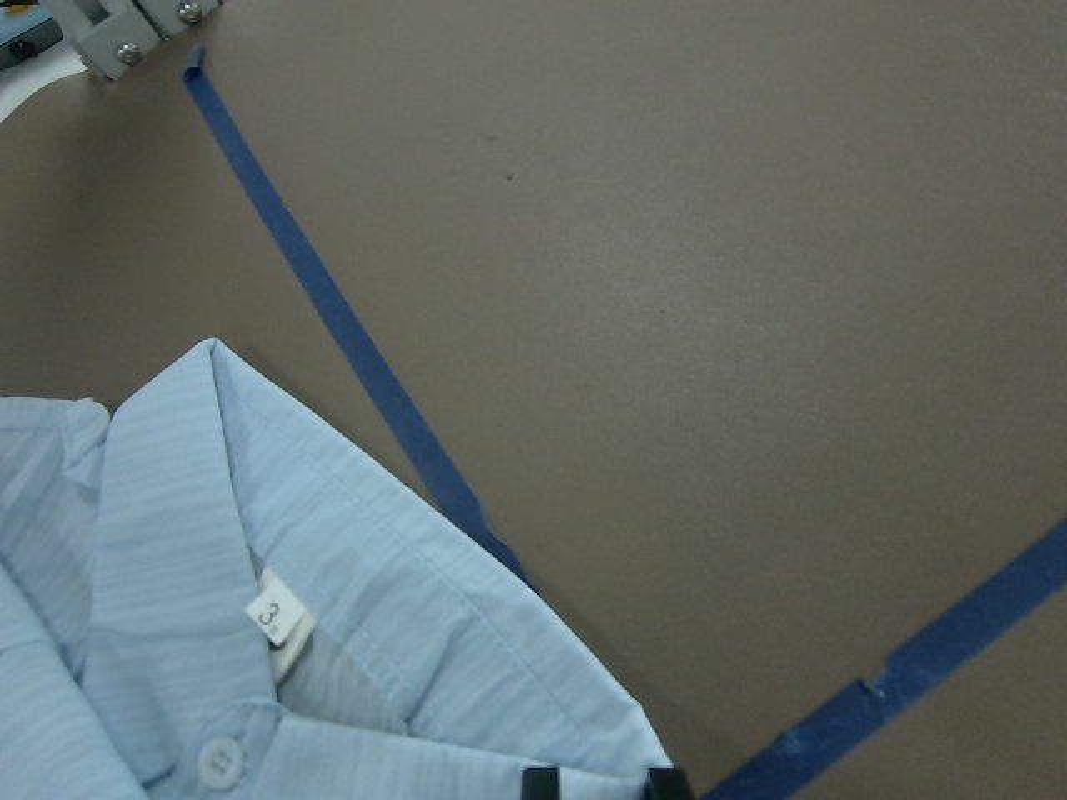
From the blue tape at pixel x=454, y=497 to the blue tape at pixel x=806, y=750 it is 4.2 in.
